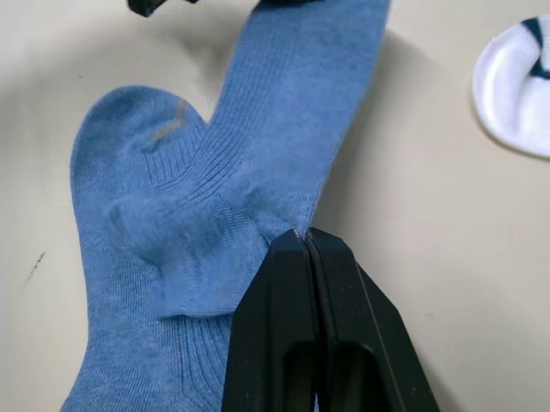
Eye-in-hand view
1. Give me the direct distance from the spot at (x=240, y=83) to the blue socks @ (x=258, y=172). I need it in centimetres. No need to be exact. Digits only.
5
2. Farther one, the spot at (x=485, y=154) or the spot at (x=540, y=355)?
spot at (x=485, y=154)
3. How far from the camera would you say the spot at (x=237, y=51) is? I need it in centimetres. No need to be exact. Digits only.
15
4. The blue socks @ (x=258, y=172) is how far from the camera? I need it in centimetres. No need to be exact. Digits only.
12
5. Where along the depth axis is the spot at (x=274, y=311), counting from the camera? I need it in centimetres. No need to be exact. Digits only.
6
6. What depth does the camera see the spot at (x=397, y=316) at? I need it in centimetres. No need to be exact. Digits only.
6
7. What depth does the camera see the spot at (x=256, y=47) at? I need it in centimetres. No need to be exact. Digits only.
15
